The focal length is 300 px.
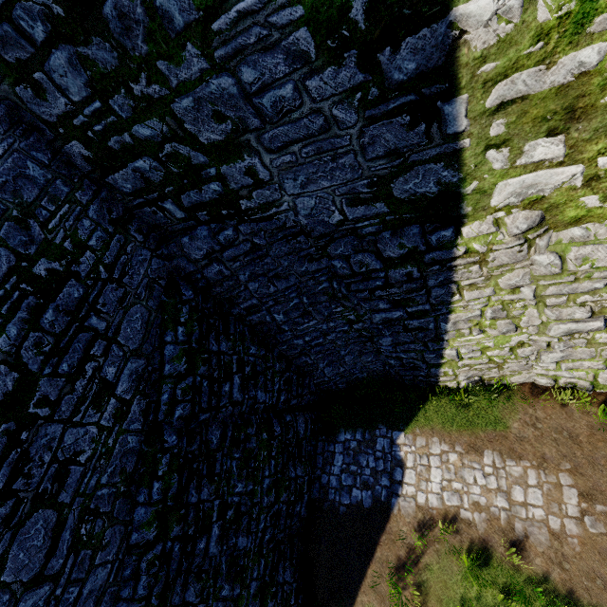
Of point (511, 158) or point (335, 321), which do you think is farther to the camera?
point (335, 321)

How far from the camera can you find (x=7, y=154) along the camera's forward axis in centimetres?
455

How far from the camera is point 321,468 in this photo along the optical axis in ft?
31.0

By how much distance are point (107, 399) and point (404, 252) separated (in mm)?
6067

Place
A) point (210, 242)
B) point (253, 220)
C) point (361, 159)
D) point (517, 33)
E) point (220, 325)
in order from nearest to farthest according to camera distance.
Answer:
point (517, 33), point (361, 159), point (253, 220), point (210, 242), point (220, 325)

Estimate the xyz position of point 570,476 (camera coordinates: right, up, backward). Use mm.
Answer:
(6120, -3968, -6957)

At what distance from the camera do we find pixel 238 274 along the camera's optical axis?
686 cm

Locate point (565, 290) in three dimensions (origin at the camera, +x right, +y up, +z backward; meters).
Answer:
(4.75, 0.23, -5.50)

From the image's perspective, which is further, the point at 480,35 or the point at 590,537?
the point at 590,537

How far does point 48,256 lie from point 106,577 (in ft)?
18.1

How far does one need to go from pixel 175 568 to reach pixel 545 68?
9572 millimetres

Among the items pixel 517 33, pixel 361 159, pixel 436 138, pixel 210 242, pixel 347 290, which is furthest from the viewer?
pixel 347 290

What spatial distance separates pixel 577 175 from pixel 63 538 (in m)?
9.25

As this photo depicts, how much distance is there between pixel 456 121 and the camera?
3791 mm

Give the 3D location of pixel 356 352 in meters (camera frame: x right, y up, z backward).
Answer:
(1.53, -1.42, -8.83)

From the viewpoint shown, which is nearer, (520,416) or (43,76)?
(43,76)

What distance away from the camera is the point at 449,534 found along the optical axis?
7383 millimetres

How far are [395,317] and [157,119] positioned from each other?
19.3 ft

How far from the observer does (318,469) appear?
9.46m

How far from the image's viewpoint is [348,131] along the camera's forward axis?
4.11 metres

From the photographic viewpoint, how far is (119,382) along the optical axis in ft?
18.7

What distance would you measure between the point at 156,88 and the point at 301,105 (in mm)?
1926

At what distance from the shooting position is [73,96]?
4.28 meters
